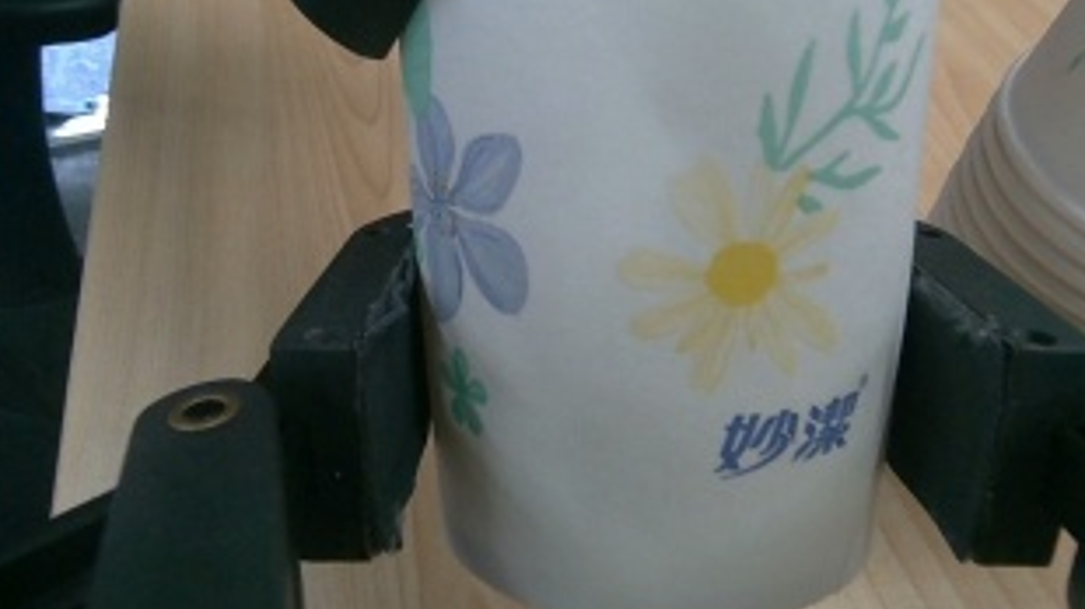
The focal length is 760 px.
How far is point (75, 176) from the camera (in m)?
1.111
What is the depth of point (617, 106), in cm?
6.1
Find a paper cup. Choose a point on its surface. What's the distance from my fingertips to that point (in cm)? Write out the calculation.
Where the fingertips would meet: pixel (636, 264), depth ≈ 11.2 cm
Paper cup: pixel (666, 43), depth ≈ 5.9 cm
Ahead = object depth - fingertip depth = 5.9 - 11.2 = -5.3 cm
Right of the fingertips ≈ -0.2 cm
Down from the fingertips ≈ -2.0 cm
Total distance = √(ahead² + right² + down²) = √((-5.3)² + (-0.2)² + (-2.0)²) = 5.7 cm
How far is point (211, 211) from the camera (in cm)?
26.5
